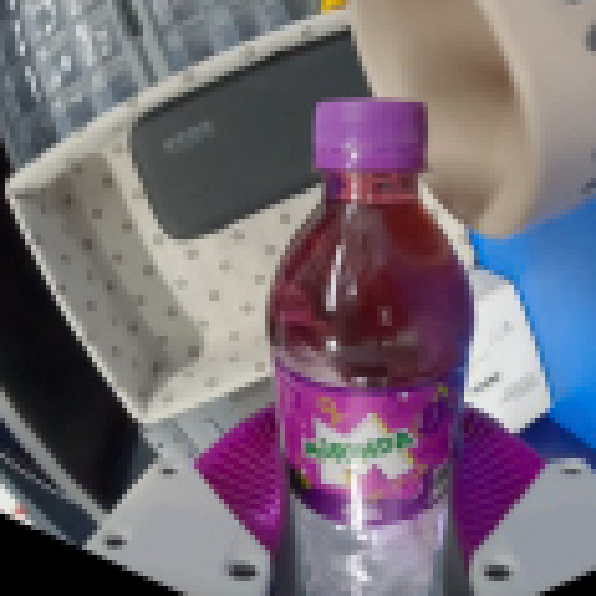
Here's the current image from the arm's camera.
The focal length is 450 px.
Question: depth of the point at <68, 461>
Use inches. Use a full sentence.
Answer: The point at <68, 461> is at a depth of 14.5 inches.

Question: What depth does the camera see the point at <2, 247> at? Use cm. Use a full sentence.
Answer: From where the picture was taken, the point at <2, 247> is about 42.6 centimetres away.

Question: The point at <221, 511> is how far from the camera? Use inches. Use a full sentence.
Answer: The camera is separated from the point at <221, 511> by 3.6 inches.

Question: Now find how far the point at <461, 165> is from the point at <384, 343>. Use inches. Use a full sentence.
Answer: A string stretched from the point at <384, 343> to the point at <461, 165> would measure 3.0 inches.

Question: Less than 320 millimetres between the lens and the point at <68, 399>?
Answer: no

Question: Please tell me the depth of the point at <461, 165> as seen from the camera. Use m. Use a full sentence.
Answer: The camera is separated from the point at <461, 165> by 0.136 metres.

